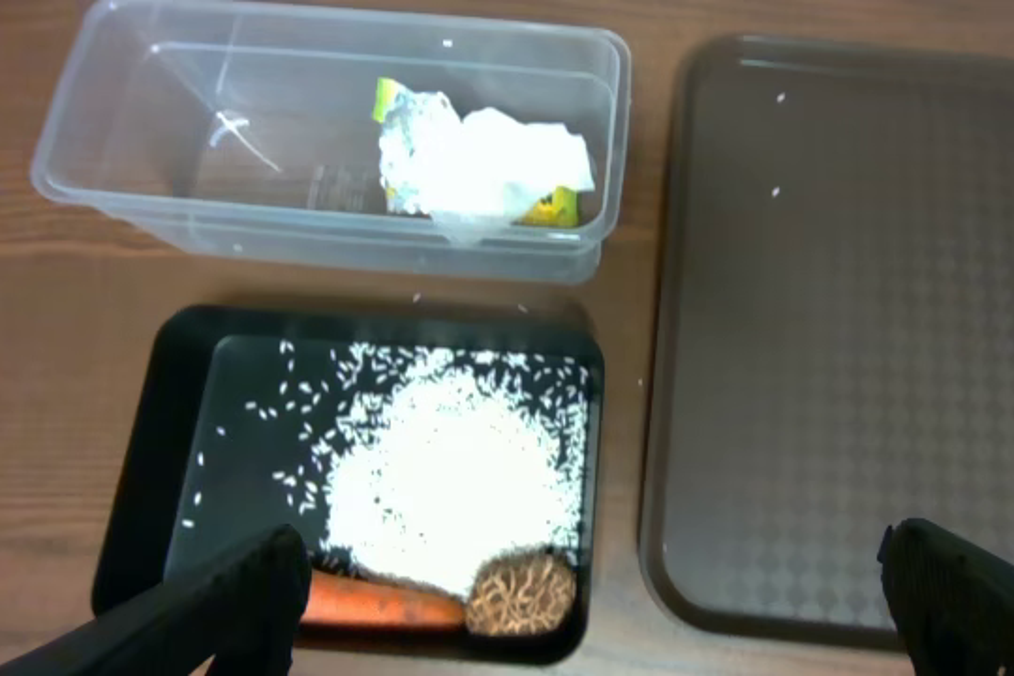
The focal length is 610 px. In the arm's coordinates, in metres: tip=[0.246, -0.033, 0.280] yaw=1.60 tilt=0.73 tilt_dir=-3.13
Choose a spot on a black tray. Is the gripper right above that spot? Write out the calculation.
Black tray: pixel (891, 382)
Spot straight below the gripper: (587, 522)
Offset right in the image ~ 0.197 m
Offset up in the image ~ 0.088 m
Image right, in the arm's axes = (cos(yaw), sin(yaw)) = (cos(1.60), sin(1.60)) = (-0.029, 1.000)
Image up, in the arm's axes = (-sin(yaw), cos(yaw)) = (-1.000, -0.029)
Move = offset right * image right + offset up * image up = 0.197 * (-0.029, 1.000) + 0.088 * (-1.000, -0.029) = (-0.094, 0.194) m
New position = tip + move = (0.246, -0.033) + (-0.094, 0.194) = (0.152, 0.161) m
Length of the move = sqrt((-0.094)**2 + 0.194**2) = 0.216 m
Lined up (within 0.02 m)? 0.216 >= 0.02, so no
